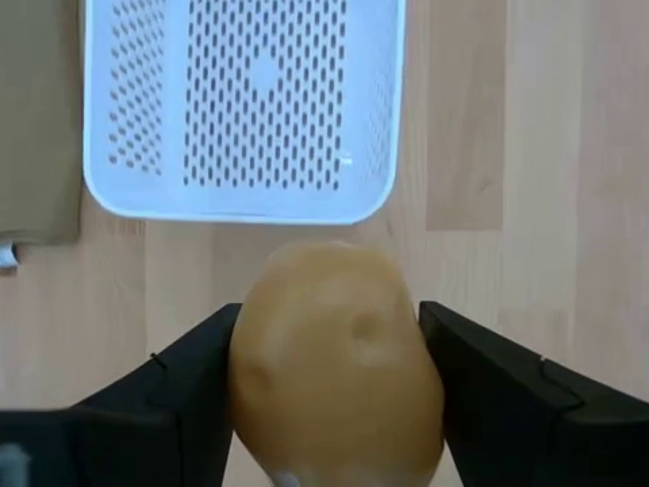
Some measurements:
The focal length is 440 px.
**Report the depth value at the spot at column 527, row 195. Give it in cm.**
28.6 cm.

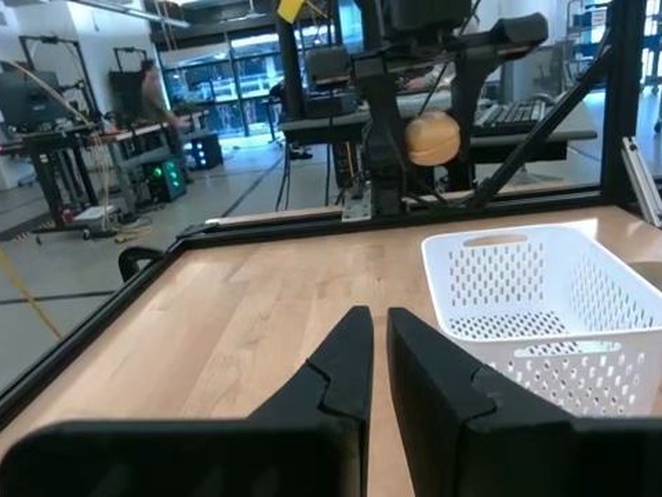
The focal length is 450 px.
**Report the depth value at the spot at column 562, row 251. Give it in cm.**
40.9 cm.

